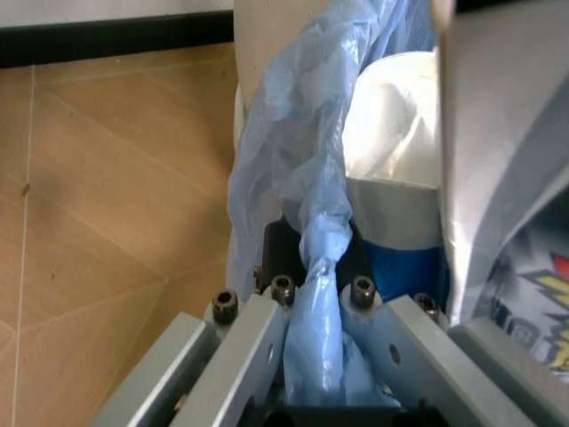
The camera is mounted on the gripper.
Prompt: For this image, determine the depth of the surface at (30, 135). Answer in a sentence.
Response: The surface at (30, 135) has a depth from the camera of 0.531 meters.

Prompt: Let me check the distance from the surface at (38, 343) to the surface at (30, 135). Answer in a sentence.
Response: The surface at (38, 343) and the surface at (30, 135) are 0.305 meters apart.

Prompt: How far is the surface at (180, 46) from where the picture was taken? Answer in a sentence.
Response: The picture puts the surface at (180, 46) at a depth of 0.689 meters.

